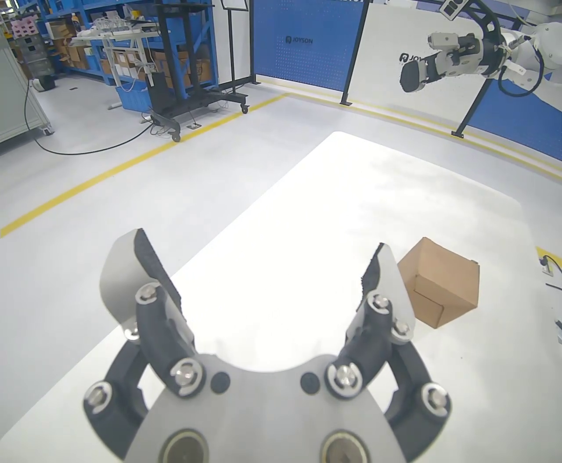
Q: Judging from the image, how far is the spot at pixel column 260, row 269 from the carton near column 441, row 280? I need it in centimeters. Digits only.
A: 24.8
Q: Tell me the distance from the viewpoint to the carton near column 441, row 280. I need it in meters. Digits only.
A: 0.260
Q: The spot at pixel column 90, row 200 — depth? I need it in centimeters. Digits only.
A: 134.3
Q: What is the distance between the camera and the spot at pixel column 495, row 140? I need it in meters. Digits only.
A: 2.178
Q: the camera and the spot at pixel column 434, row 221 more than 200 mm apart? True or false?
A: true
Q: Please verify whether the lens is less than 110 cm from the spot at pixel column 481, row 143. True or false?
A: false
